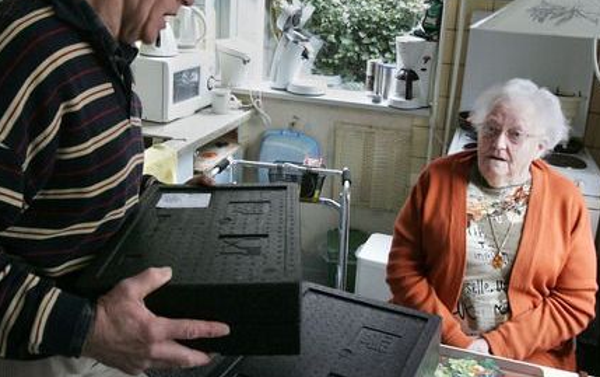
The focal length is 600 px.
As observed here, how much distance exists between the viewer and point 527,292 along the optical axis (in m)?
1.64

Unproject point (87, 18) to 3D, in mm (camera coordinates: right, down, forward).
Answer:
(-315, -252, 878)

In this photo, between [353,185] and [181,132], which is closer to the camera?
[181,132]

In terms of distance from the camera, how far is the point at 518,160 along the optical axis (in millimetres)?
1700

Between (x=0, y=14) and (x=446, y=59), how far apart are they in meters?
2.39

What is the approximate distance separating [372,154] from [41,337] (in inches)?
98.3

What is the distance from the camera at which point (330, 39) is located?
3.34 metres

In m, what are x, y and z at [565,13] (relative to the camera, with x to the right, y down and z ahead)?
(0.34, -0.23, 0.77)

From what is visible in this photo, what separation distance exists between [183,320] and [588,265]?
128cm

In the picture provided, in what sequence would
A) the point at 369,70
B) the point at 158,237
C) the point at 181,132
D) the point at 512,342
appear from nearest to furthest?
the point at 158,237 → the point at 512,342 → the point at 181,132 → the point at 369,70

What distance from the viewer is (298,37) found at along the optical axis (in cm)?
313

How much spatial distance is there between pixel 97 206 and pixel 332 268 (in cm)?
230

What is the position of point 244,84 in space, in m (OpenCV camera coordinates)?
(-0.31, -0.57, 3.27)

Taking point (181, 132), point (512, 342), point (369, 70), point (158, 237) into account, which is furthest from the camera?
point (369, 70)

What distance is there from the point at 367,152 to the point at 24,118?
2480 millimetres

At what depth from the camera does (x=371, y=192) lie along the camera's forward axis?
10.5 ft

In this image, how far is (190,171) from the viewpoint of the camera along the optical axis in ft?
8.75

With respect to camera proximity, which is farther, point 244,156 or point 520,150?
point 244,156

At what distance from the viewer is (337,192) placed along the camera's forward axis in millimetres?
3232

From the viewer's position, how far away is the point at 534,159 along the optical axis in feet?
5.74

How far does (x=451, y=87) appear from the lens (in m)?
2.90

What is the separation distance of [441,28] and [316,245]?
53.0 inches
